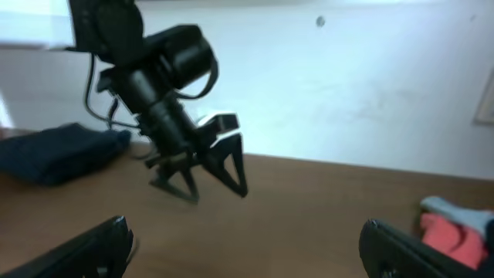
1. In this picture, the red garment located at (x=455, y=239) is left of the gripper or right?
right
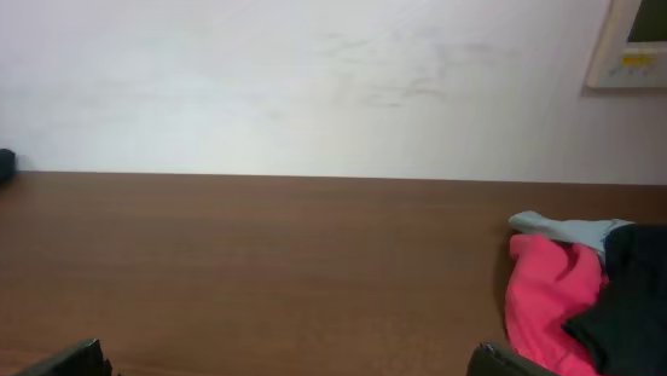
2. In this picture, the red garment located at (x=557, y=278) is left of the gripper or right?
right
